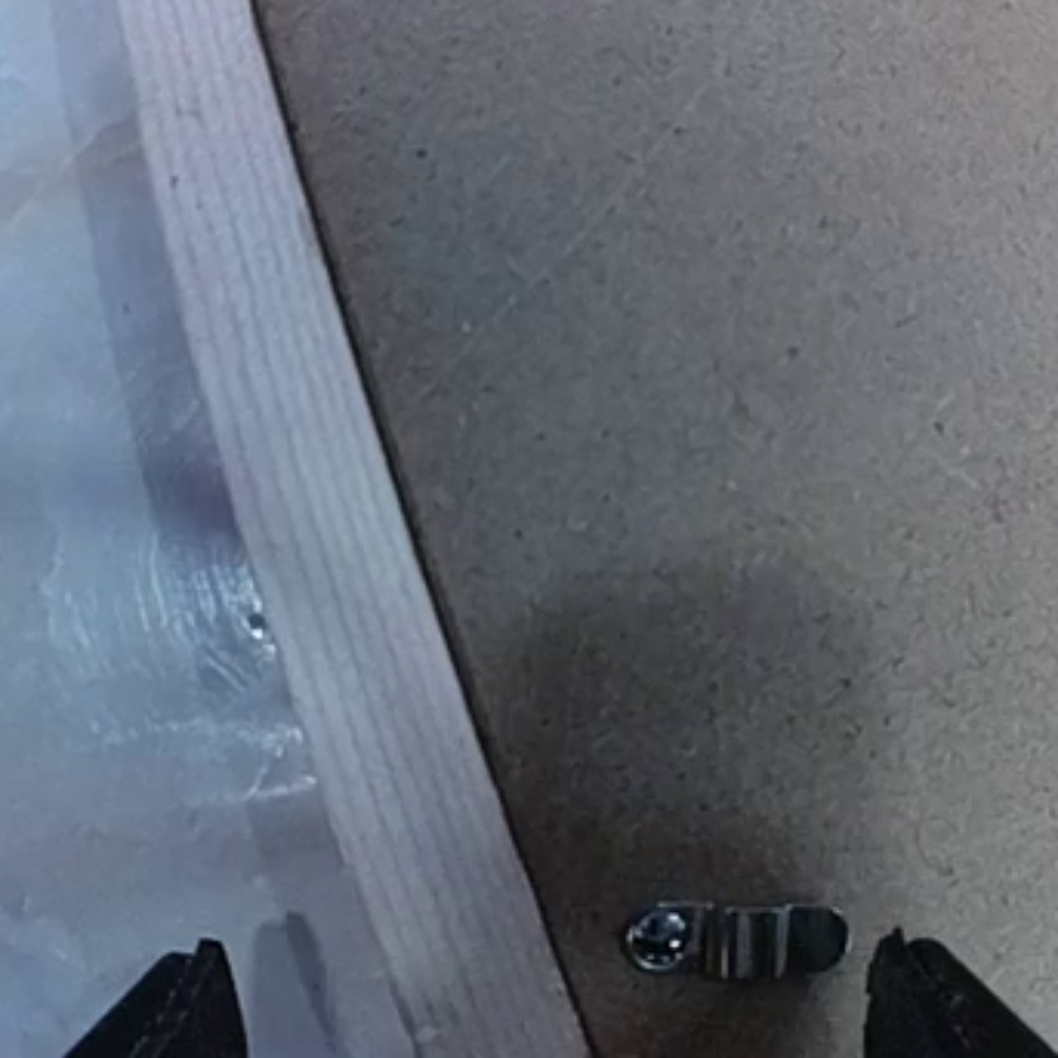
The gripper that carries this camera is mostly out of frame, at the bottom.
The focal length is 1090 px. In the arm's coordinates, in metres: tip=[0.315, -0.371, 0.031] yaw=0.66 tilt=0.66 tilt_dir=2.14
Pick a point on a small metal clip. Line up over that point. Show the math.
Small metal clip: pixel (714, 942)
Where the gripper would land: (548, 1001)
Offset right in the image: about 0.019 m
Offset up in the image: about 0.003 m
Image right, in the arm's axes = (cos(yaw), sin(yaw)) = (cos(0.66), sin(0.66)) = (0.790, 0.613)
Image up, in the arm's axes = (-sin(yaw), cos(yaw)) = (-0.613, 0.790)
Move = offset right * image right + offset up * image up = 0.019 * (0.790, 0.613) + 0.003 * (-0.613, 0.790) = (0.013, 0.014) m
New position = tip + move = (0.315, -0.371) + (0.013, 0.014) = (0.328, -0.357) m
Distance to move = sqrt(0.013^2 + 0.014^2) = 0.019 m
Lined up before the move (within 0.02 m)? 0.019 < 0.02, so yes
